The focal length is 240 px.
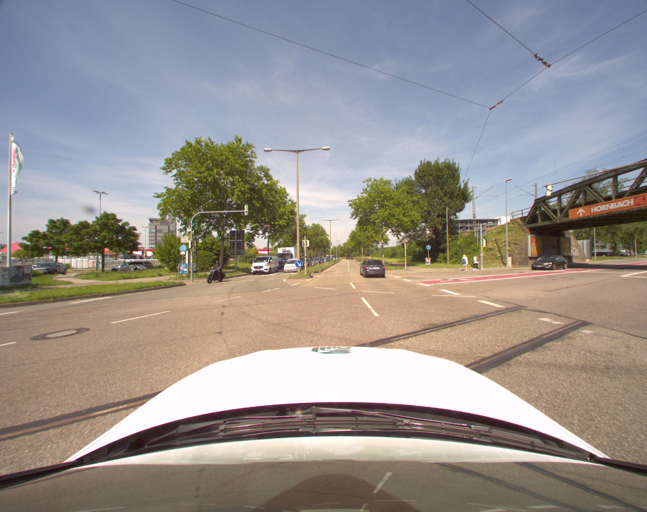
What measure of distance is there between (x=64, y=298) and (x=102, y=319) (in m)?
6.27

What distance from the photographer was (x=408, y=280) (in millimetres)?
16013

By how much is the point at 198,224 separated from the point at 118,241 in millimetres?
11747

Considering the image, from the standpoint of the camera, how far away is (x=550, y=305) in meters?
7.19

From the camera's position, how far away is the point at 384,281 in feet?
51.7

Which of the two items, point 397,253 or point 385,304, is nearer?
point 385,304

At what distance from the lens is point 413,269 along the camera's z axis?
28.8 metres

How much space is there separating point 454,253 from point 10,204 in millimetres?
46653

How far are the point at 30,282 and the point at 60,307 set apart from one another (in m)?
10.4

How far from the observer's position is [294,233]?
53.5 metres

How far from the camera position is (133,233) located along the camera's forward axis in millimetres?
29834

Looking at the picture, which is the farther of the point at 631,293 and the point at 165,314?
the point at 631,293

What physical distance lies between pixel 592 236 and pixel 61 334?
81.7 m

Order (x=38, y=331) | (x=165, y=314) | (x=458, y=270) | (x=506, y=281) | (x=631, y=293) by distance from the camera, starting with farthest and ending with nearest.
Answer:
(x=458, y=270)
(x=506, y=281)
(x=631, y=293)
(x=165, y=314)
(x=38, y=331)

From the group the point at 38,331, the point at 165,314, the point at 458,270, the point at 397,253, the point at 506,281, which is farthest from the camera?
the point at 397,253

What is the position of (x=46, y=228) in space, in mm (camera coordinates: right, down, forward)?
(-41042, -3808, 35331)

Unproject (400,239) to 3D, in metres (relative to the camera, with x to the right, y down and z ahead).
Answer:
(10.16, -2.05, 33.90)

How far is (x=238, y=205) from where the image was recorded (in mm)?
24811

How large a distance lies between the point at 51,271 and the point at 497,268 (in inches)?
1826

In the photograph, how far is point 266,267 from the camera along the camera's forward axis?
25.6 meters

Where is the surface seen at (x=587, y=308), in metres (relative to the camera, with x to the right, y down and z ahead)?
(7.20, 1.47, 6.71)

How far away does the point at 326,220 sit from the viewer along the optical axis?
5667cm
